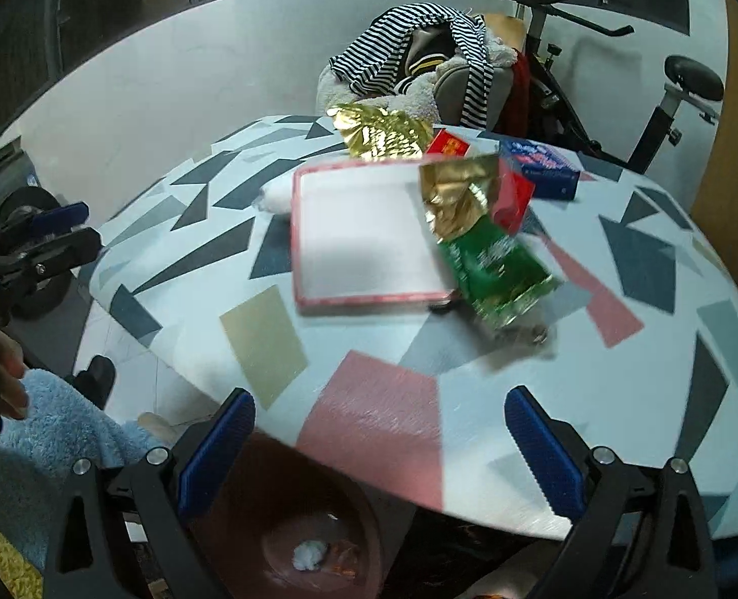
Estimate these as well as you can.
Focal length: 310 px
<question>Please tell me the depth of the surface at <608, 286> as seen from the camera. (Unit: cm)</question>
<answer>20.6 cm</answer>
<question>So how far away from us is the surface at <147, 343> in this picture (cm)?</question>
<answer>21.8 cm</answer>
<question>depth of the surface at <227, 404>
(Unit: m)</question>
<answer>0.095 m</answer>
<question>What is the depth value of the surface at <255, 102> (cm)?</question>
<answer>97.1 cm</answer>
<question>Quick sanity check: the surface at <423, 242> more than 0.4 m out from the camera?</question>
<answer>no</answer>
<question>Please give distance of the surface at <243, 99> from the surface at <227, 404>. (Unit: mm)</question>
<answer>1247 mm</answer>
